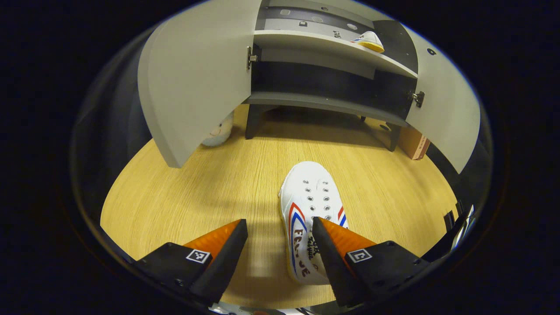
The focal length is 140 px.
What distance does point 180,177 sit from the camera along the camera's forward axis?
0.819ft

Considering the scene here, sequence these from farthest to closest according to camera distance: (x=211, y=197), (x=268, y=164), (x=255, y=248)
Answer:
(x=268, y=164) > (x=211, y=197) > (x=255, y=248)

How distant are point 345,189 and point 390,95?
523 mm

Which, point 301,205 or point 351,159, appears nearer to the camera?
point 301,205

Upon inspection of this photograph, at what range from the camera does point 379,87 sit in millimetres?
415

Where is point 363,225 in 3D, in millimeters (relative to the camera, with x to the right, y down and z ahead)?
(150, 134, 190)

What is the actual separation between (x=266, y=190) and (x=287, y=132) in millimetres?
235

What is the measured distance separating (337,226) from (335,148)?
0.296 m

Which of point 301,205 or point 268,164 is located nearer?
point 301,205

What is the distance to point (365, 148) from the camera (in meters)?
0.388

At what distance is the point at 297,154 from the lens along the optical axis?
1.117ft

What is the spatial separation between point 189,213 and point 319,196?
21.8cm

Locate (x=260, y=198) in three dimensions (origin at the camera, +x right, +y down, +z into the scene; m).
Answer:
(-0.033, 0.078, 0.234)

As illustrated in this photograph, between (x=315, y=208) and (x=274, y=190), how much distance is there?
95 millimetres

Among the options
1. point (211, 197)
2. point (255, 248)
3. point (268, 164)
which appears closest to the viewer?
point (255, 248)

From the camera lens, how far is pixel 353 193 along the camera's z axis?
0.251 metres

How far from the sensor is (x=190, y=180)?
24.8 centimetres

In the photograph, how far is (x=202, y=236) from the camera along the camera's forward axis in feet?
0.311

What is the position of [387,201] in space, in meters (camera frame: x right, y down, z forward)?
(0.241, 0.106, 0.230)

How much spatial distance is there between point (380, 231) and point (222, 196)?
0.303 metres

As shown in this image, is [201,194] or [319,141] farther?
[319,141]

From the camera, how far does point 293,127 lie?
449mm

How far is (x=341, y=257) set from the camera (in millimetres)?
66
